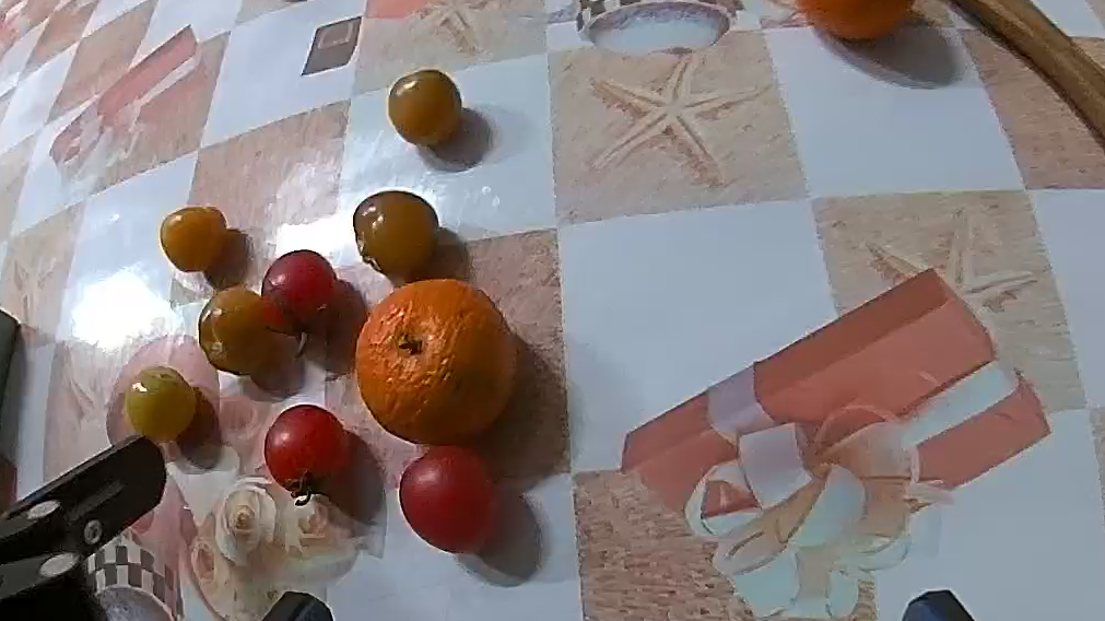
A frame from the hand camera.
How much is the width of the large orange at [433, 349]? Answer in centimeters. 3.5 cm.
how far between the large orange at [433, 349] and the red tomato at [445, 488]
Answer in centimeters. 2.9 cm.
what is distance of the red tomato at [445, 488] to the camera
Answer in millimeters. 137 mm.
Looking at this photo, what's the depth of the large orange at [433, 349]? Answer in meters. 0.134 m.
